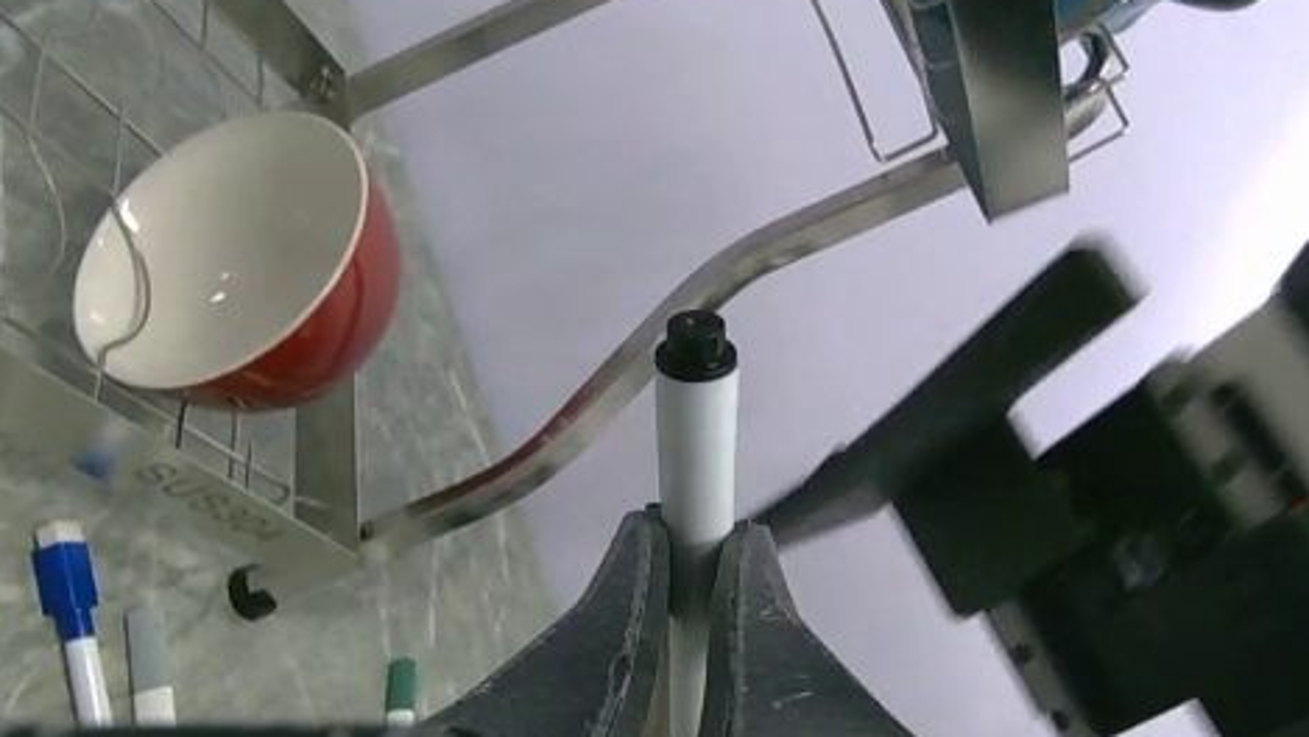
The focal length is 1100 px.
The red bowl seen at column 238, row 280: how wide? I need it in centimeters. 11.6
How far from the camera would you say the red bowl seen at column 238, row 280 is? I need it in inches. 16.4
